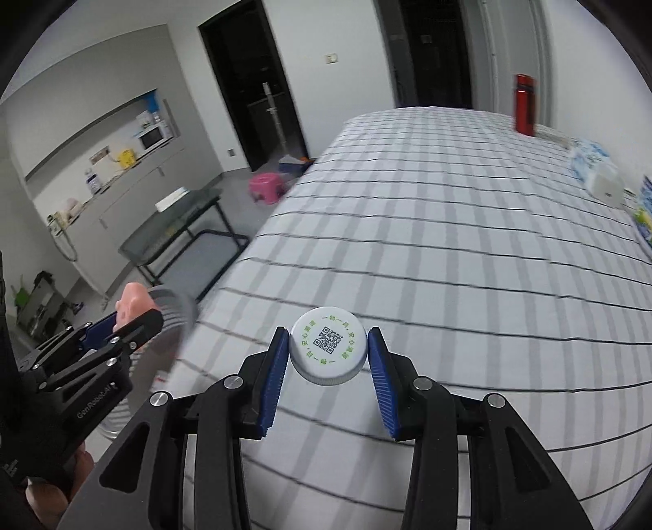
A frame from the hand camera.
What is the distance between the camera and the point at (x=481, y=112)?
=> The photo places the point at (x=481, y=112) at a depth of 628 mm.
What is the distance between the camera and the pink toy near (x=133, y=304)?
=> The photo places the pink toy near (x=133, y=304) at a depth of 136 mm.
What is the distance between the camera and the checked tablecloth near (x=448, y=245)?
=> The photo places the checked tablecloth near (x=448, y=245) at a depth of 238 mm.
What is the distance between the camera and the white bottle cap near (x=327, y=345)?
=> The photo places the white bottle cap near (x=327, y=345) at a depth of 114 mm.
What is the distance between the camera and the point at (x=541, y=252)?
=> The photo places the point at (x=541, y=252) at a depth of 198 mm.
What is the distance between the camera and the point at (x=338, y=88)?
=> The photo places the point at (x=338, y=88) at a depth of 1703 mm.
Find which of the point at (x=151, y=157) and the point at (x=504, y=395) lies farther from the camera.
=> Between the point at (x=504, y=395) and the point at (x=151, y=157), the one that lies farther from the camera is the point at (x=151, y=157).
